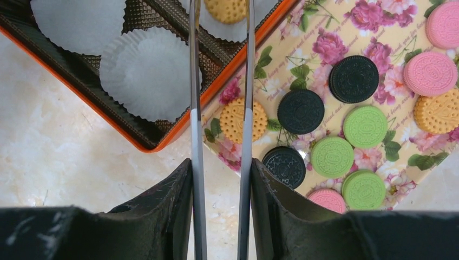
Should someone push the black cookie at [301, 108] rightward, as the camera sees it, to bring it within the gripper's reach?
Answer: no
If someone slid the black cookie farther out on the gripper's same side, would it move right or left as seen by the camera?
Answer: right
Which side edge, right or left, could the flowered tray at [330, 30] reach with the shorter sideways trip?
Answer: right
